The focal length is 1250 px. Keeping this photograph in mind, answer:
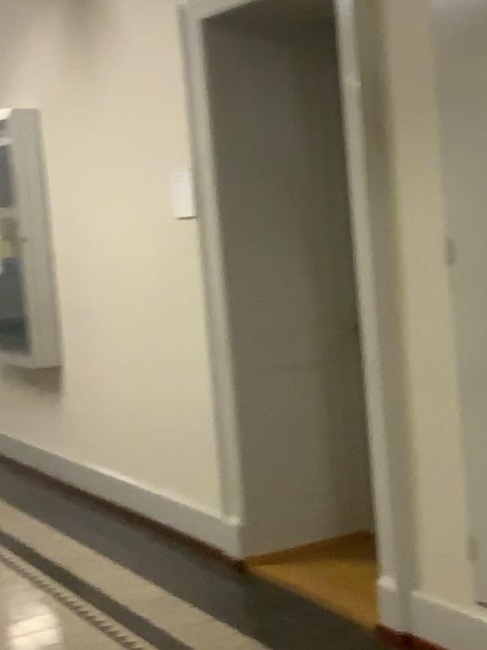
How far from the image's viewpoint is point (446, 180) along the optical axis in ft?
13.0

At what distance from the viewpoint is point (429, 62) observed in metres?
3.94

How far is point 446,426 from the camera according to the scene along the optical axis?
4.09 metres

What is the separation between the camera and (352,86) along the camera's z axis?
14.1 feet

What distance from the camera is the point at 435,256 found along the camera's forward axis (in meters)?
4.06
